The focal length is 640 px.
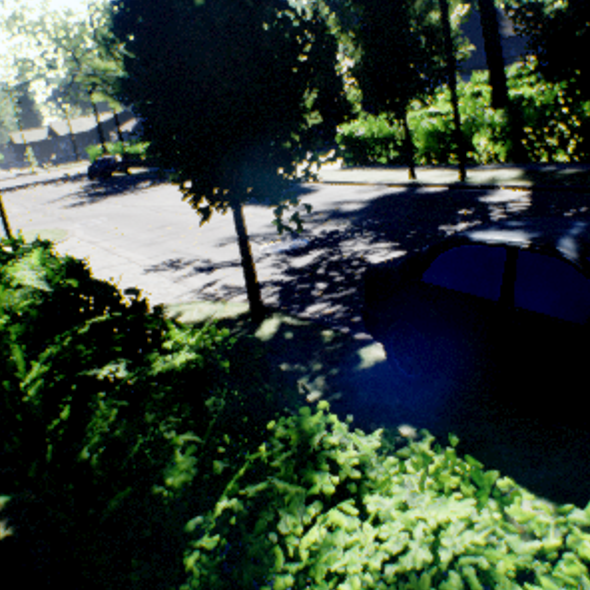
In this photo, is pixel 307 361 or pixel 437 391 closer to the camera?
pixel 437 391

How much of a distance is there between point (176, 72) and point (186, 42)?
50 centimetres

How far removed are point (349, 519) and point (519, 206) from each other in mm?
13603

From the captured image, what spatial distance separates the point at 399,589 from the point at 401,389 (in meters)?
4.73

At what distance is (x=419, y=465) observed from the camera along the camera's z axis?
7.43 ft

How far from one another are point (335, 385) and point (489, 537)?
5079mm

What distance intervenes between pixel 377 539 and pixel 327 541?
0.99 ft

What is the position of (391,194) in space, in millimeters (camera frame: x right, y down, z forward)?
(3020, -3107, 19332)

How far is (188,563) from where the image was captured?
230 cm

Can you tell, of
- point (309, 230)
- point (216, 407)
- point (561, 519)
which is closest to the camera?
point (561, 519)

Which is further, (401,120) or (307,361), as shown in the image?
(401,120)

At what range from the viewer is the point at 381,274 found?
684cm

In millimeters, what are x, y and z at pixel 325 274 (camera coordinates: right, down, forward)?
(607, -401, 11783)

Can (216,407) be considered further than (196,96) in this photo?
No

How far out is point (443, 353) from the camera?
6055 mm

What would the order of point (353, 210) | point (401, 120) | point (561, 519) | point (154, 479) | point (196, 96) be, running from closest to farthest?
point (561, 519) < point (154, 479) < point (196, 96) < point (353, 210) < point (401, 120)

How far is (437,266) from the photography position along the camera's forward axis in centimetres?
610

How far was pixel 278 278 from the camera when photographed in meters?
12.1

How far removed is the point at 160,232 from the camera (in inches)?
780

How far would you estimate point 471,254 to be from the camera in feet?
18.9

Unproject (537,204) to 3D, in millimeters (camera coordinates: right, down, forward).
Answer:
(5630, -2105, 14381)

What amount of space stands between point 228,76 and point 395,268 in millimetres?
3173

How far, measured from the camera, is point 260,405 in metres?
3.28
